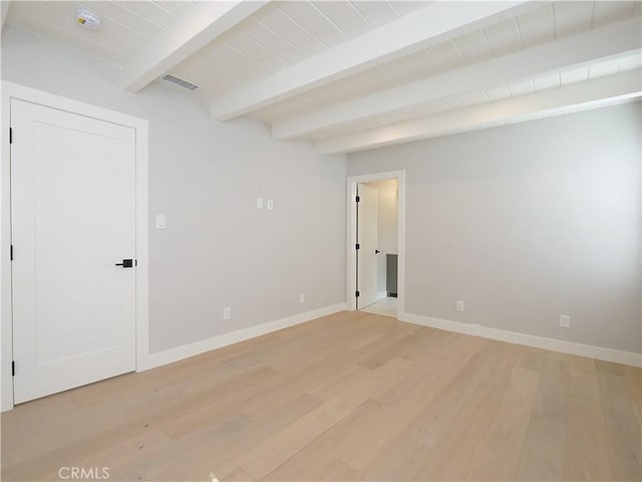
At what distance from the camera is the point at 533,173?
3463mm

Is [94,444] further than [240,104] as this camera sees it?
No

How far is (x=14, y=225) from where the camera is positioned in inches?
85.5

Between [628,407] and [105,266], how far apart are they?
4.17m

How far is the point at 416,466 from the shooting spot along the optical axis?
65.6 inches

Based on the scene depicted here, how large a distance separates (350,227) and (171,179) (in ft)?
9.35

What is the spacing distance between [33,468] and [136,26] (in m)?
2.69

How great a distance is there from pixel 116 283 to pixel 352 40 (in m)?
2.70

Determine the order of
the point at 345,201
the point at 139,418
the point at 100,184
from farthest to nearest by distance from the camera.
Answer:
1. the point at 345,201
2. the point at 100,184
3. the point at 139,418

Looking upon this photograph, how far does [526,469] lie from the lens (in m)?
1.66

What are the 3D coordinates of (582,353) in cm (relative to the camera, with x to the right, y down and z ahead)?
(270, 117, 319)

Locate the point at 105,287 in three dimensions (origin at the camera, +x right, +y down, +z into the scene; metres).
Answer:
(-1.81, 0.39, 2.60)

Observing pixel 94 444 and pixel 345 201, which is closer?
pixel 94 444

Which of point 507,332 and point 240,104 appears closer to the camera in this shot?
point 240,104

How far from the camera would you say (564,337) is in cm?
330

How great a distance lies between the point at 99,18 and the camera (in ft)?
6.55

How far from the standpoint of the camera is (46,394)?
233 cm

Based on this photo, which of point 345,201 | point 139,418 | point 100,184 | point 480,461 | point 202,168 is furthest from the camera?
point 345,201

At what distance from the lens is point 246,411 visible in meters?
2.18

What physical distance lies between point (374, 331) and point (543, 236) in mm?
2215

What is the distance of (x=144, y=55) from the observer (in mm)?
2344

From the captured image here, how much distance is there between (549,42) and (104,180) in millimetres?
3561

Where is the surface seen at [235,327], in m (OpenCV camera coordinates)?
(-0.98, 0.99, 3.54)
